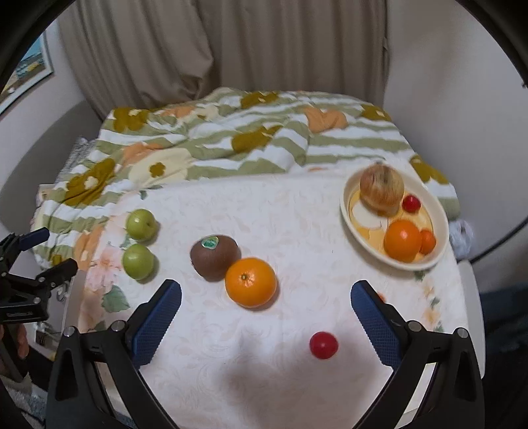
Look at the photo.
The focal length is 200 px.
**Question:** A hand sweeping in sideways from the left side of the frame would come level with which one first, the kiwi or the cherry tomato near (323, 343)?
**Answer:** the kiwi

**Question:** Moving rightward in the image from the cherry tomato near (323, 343), is the gripper heading away from or toward the kiwi?
**Answer:** away from

**Question:** If this image were displayed mirrored, would the apple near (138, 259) show up on the left or right half?
**Answer:** right

**Question:** Which way should a wrist camera swing, right or left, to re-center its view from the apple to the orange near (250, 280)?
**Answer:** right

